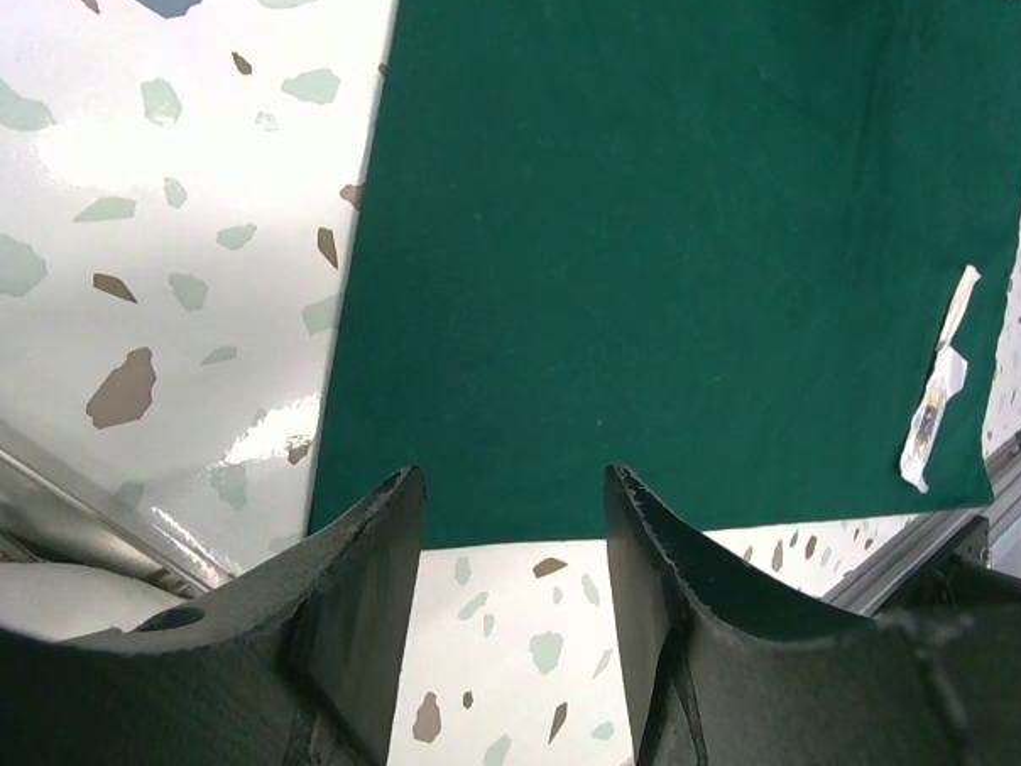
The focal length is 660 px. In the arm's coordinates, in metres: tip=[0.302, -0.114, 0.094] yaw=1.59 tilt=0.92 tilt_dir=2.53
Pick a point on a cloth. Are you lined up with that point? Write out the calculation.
Cloth: pixel (682, 200)
Going straight down, the gripper lands at: (364, 409)
Offset right in the image ≈ 0.151 m
Offset up in the image ≈ 0.076 m
Image right, in the arm's axes = (cos(yaw), sin(yaw)) = (cos(1.59), sin(1.59)) = (-0.019, 1.000)
Image up, in the arm's axes = (-sin(yaw), cos(yaw)) = (-1.000, -0.019)
Move = offset right * image right + offset up * image up = 0.151 * (-0.019, 1.000) + 0.076 * (-1.000, -0.019) = (-0.079, 0.150) m
Target = tip + move = (0.302, -0.114) + (-0.079, 0.150) = (0.223, 0.036) m
Length of the move = sqrt((-0.079)^2 + 0.150^2) = 0.170 m
Lined up (within 0.02 m)? 0.170 >= 0.02, so no
